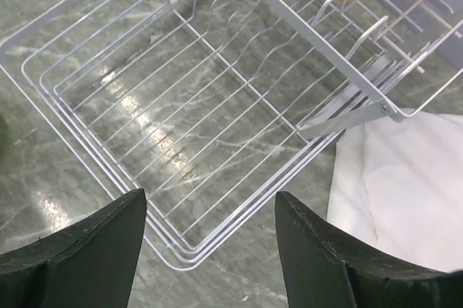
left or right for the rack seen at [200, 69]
Left.
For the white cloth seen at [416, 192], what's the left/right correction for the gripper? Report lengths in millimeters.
Right: 242 mm.
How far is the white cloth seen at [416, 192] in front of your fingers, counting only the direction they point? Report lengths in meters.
0.16 m.
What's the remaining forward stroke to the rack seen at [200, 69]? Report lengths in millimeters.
321 mm.
